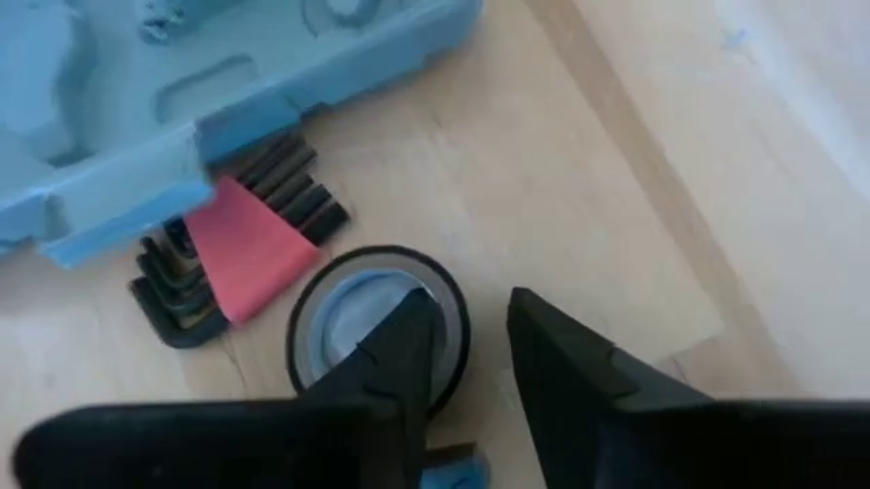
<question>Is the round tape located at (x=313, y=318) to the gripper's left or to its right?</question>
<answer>Left</answer>
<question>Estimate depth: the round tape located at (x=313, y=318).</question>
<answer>11 centimetres</answer>
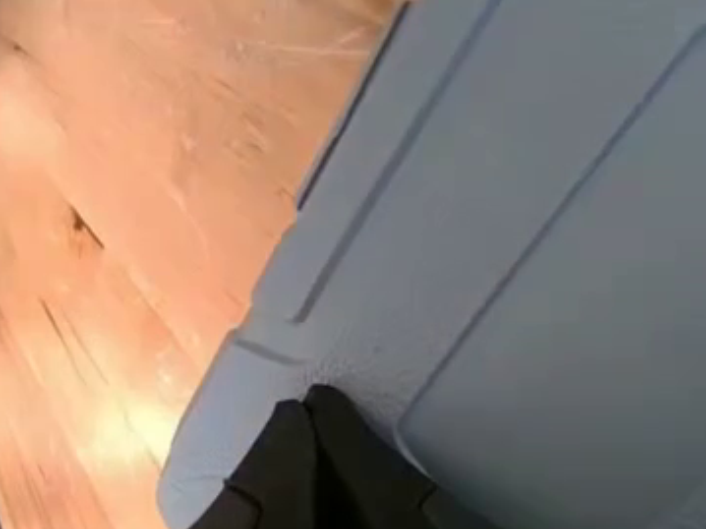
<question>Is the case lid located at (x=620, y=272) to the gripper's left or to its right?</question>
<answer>Right</answer>
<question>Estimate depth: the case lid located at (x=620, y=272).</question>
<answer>8 centimetres</answer>
